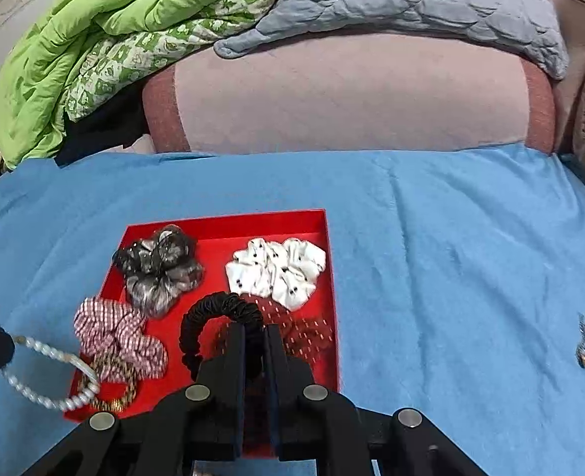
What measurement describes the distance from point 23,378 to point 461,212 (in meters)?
0.571

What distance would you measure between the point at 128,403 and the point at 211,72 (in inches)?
18.84

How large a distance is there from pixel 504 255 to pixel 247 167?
0.384m

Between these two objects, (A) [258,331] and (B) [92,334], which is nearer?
(A) [258,331]

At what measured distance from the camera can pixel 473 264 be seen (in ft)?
0.968

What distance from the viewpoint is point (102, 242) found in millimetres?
367

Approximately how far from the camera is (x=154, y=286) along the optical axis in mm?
280

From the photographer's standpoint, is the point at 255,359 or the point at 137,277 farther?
the point at 137,277

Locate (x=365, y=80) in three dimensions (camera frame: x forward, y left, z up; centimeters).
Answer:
(42.4, -12.0, 24.2)

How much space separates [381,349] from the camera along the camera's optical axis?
0.252 m

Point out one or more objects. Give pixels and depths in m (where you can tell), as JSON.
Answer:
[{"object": "blanket", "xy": [455, 282], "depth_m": 0.285}, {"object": "pink bolster", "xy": [350, 92], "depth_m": 0.435}, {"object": "green quilt", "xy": [79, 47], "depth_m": 0.443}, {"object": "pale bead bracelet", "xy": [49, 378]}, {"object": "black beaded band", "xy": [219, 307]}, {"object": "red tray", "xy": [224, 220], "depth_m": 0.331}]

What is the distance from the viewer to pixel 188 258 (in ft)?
0.962

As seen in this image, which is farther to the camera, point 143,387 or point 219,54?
point 219,54

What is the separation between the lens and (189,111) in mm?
473

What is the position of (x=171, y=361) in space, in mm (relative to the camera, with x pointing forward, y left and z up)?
(253, 110, -114)

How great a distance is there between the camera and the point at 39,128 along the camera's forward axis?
476 mm

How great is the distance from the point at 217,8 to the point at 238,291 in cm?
43.3

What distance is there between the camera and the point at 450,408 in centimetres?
20.5
